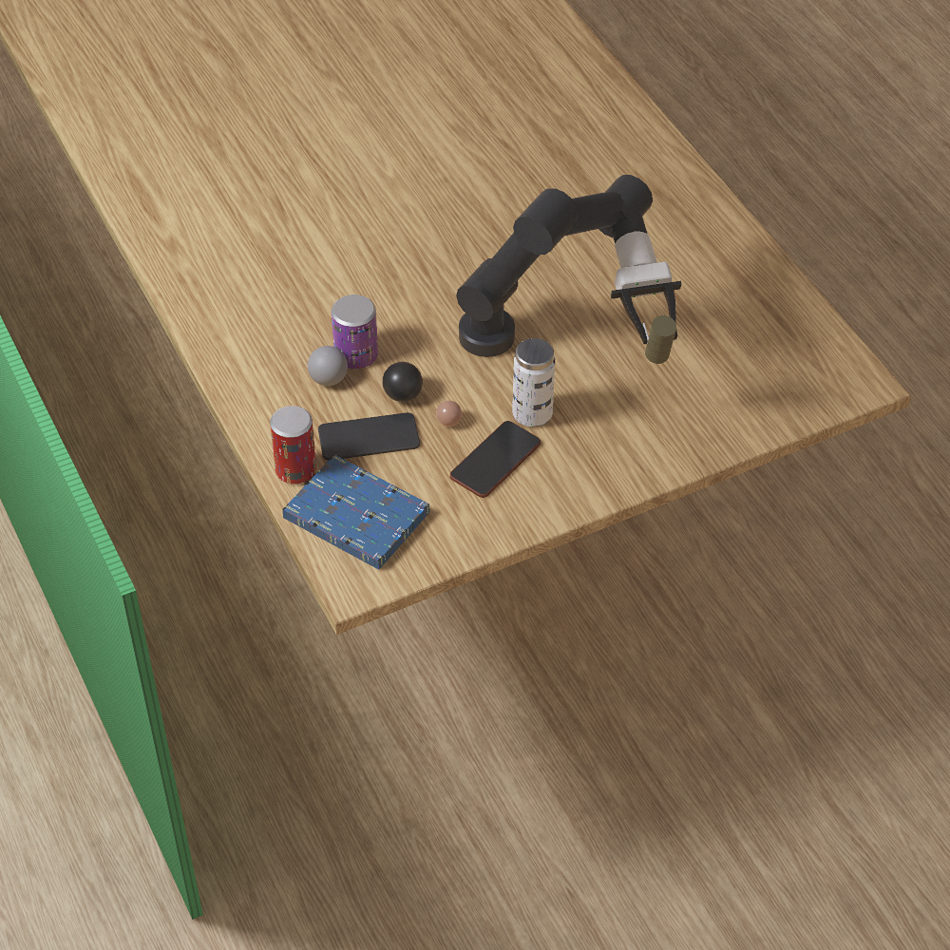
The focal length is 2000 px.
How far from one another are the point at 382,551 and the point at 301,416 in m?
0.25

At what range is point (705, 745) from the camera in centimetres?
365.7

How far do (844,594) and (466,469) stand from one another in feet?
3.34

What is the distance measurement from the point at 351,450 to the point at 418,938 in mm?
850

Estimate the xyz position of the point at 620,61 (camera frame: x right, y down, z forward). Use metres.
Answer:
(0.360, -1.020, 4.940)

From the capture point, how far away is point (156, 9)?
3998mm

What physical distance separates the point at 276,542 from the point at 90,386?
1.948ft

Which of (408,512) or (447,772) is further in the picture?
(447,772)

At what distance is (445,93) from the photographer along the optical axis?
3.83 m

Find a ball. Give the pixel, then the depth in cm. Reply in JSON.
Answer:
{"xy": [402, 381], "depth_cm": 326.7}

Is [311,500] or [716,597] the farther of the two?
[716,597]

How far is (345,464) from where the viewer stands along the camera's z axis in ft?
10.49

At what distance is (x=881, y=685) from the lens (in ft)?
12.28

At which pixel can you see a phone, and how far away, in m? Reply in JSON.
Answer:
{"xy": [495, 459], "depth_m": 3.225}

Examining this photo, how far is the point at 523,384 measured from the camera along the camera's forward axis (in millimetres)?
3203

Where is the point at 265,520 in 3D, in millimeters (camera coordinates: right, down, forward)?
(-418, 90, 3994)

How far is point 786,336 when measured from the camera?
3.42m

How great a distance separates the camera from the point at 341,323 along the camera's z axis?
3284mm

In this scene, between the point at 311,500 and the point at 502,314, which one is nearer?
the point at 311,500
